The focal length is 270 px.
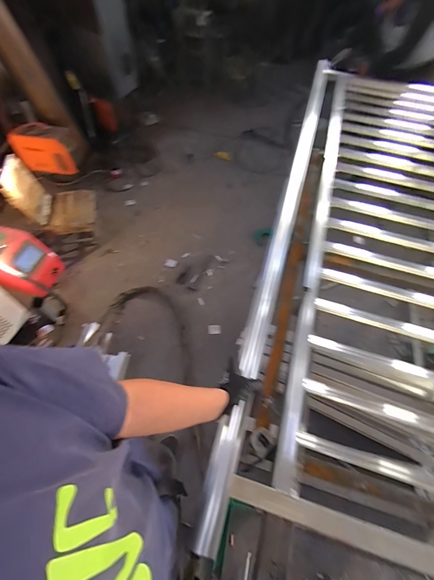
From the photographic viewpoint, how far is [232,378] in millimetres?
655

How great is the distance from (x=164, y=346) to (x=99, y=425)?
1300 millimetres

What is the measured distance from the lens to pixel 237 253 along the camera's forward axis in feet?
6.501

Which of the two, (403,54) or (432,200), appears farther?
(403,54)

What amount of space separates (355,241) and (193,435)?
1.157 m

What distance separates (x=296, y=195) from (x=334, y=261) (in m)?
0.302

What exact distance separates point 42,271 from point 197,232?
1062 millimetres

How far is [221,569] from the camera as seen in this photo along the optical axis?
1135 mm

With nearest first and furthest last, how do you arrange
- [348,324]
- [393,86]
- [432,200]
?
[432,200]
[348,324]
[393,86]

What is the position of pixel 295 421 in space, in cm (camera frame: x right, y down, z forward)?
(19.6, 32.5, 67.0)

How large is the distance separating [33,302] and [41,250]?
14.45 inches

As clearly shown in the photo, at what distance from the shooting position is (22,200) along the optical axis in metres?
1.581

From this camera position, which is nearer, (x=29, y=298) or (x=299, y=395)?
(x=299, y=395)

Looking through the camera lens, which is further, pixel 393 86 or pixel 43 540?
pixel 393 86

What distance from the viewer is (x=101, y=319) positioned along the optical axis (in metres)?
1.661

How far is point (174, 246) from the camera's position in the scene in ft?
6.439

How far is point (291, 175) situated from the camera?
1.113 meters

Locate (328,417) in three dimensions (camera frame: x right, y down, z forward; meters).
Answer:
(0.533, 0.609, 1.296)

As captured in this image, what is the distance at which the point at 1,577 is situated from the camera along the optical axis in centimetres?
16.4

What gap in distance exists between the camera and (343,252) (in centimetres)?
103.4

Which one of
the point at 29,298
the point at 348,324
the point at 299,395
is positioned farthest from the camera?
the point at 348,324

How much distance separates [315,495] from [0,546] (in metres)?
0.614

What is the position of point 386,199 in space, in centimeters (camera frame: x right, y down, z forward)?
(79.1, -41.9, 125.9)
